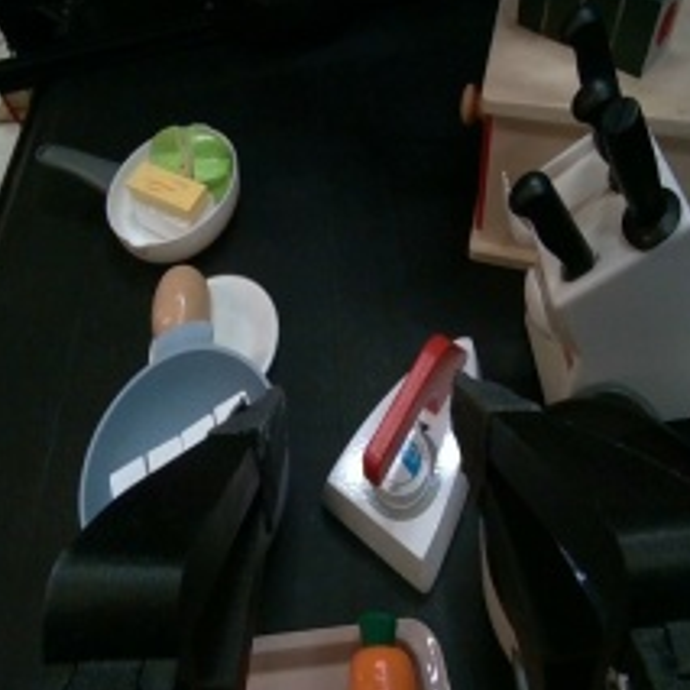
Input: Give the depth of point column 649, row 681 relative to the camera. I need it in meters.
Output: Approx. 0.066 m
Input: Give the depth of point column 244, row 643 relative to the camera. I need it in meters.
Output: Approx. 0.104 m
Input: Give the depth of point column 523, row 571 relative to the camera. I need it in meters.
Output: Approx. 0.110 m
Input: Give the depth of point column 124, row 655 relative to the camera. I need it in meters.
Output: Approx. 0.070 m
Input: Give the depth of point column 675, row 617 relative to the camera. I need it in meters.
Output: Approx. 0.071 m
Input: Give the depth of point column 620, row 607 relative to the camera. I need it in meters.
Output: Approx. 0.072 m
